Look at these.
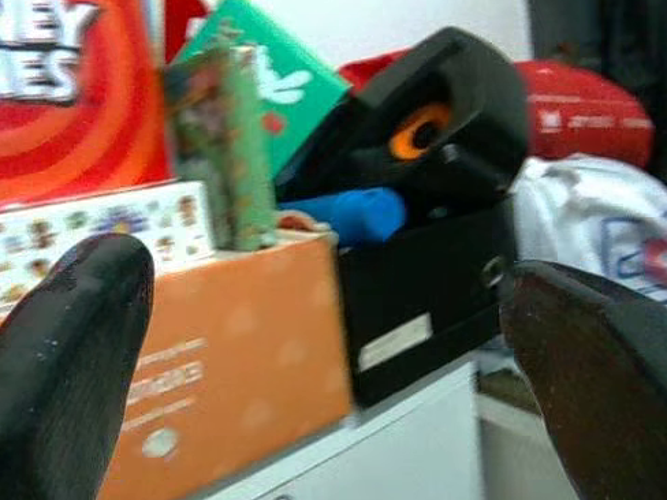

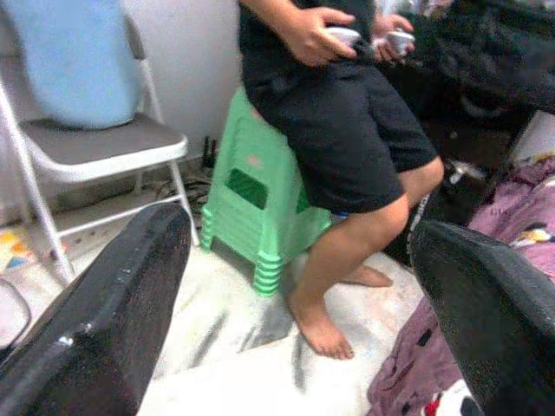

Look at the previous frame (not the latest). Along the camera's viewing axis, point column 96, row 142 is 34.4 cm out.
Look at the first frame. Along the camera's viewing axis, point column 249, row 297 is 35.1 cm out.
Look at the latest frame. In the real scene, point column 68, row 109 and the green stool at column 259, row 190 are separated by 53.3 cm, point to point.
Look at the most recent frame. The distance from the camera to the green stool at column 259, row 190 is 98.3 cm.
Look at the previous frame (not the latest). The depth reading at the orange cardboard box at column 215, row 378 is 34.0 cm.
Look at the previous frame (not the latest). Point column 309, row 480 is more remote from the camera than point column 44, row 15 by 8.5 cm.
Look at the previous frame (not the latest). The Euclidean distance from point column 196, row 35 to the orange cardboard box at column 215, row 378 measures 29.8 cm.
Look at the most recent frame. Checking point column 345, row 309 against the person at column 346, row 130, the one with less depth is the person at column 346, row 130.
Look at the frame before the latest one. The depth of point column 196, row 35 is 47.1 cm.
